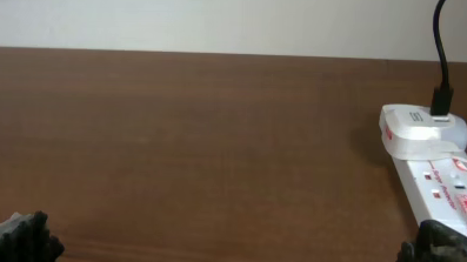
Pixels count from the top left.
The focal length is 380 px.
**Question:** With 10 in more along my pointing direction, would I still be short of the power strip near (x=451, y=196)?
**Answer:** no

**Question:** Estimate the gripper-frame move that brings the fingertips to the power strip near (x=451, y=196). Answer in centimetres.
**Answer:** Measured from the fingertips in the gripper's frame, the power strip near (x=451, y=196) lies 17.7 cm right, 13.3 cm down and 17.8 cm forward.

